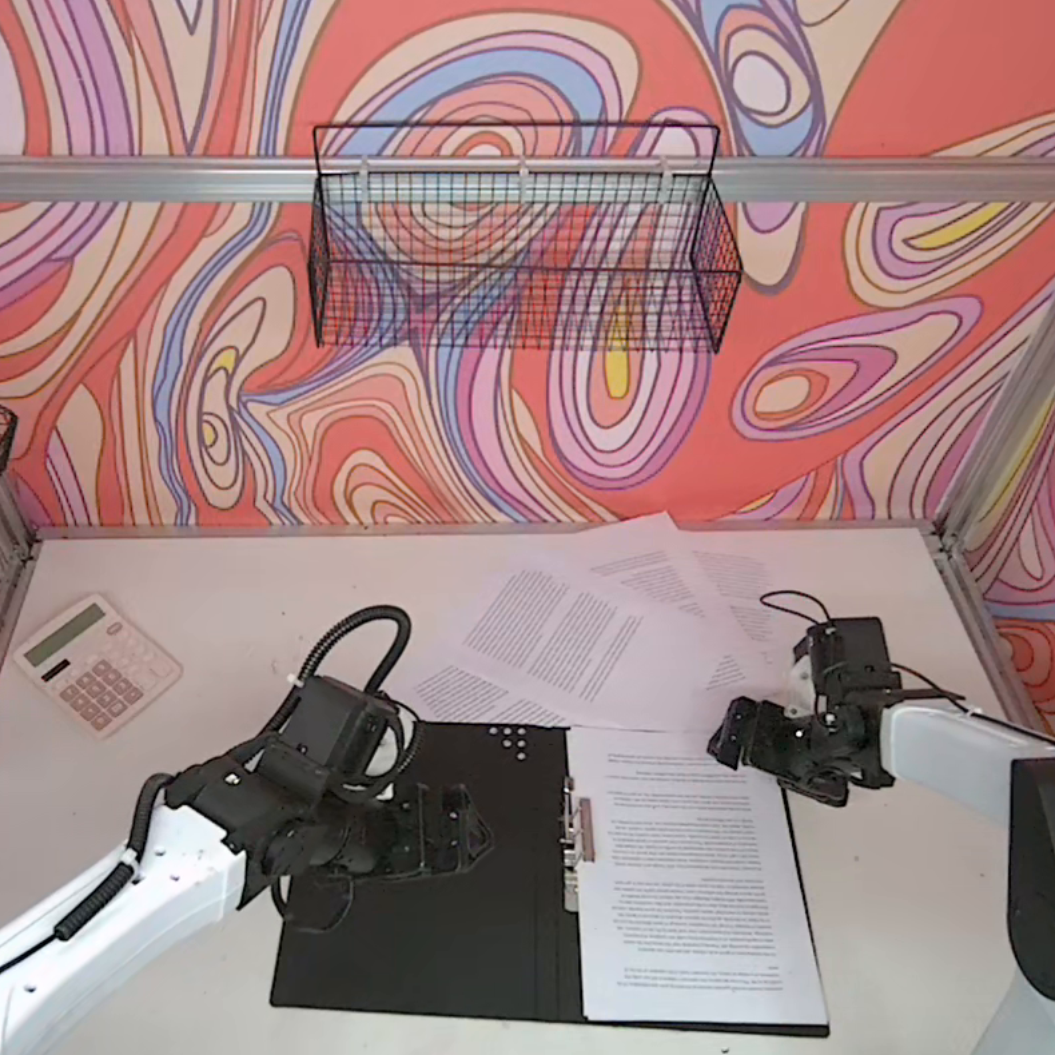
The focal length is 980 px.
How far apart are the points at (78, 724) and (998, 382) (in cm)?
110.1
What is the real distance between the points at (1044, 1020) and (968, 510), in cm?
85.3
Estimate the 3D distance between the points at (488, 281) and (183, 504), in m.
0.482
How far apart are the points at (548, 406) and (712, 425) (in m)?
0.204
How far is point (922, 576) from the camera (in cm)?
121.6
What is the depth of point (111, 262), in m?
1.004
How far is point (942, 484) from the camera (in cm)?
124.6
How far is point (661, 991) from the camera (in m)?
0.869
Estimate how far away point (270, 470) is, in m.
1.209
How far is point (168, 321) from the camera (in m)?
1.056
